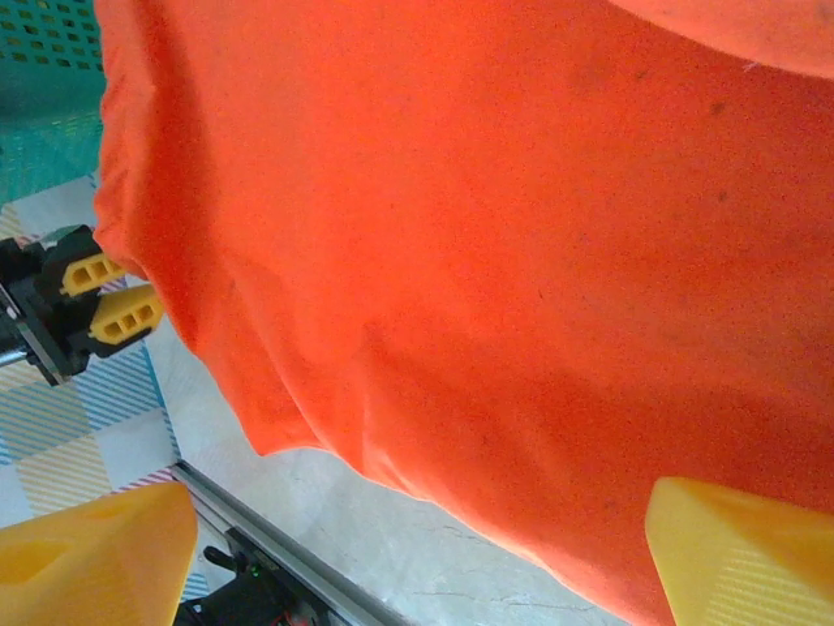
The arm's lateral step to align the jaws with the orange shorts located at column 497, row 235 is 2.8 centimeters to the right.
The approach depth from the fingertips to the orange shorts is about 10.3 centimeters.
